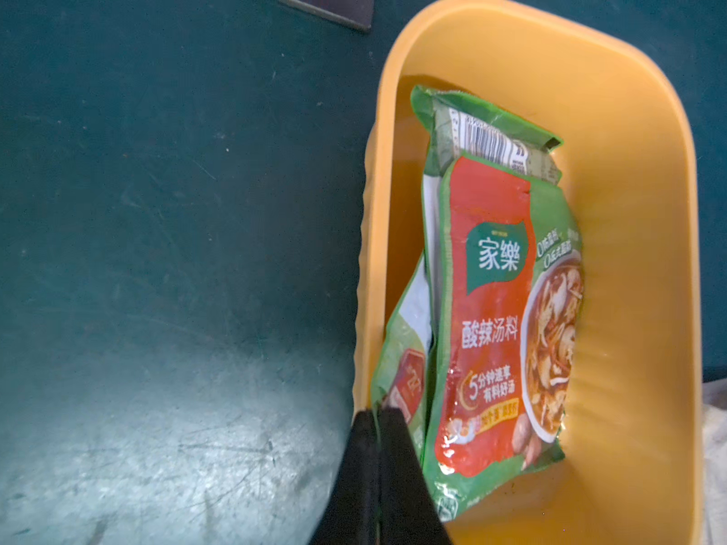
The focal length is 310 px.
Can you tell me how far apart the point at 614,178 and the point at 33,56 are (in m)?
0.296

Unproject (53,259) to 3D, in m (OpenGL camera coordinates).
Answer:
(-0.131, 0.005, -0.130)

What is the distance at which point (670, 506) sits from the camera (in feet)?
0.500

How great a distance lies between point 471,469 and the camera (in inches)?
5.05

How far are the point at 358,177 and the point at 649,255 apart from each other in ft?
0.532

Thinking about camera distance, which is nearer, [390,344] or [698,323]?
[390,344]

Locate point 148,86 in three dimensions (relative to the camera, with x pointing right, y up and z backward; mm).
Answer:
(-100, 81, -139)

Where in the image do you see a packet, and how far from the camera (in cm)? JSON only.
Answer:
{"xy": [402, 372], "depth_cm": 10.0}

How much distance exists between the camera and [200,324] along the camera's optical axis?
0.477 ft

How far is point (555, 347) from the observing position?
6.49 inches

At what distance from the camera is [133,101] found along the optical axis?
138 mm

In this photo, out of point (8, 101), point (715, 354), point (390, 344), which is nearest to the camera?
point (390, 344)

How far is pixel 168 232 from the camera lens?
0.142 meters

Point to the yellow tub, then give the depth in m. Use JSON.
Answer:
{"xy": [639, 189], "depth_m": 0.165}

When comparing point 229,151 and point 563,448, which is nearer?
point 229,151

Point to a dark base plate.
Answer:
(327, 14)

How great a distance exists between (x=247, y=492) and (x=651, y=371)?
0.212m

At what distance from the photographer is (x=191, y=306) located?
14.4cm

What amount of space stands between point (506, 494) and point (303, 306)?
0.158 metres

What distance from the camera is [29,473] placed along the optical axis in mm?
129
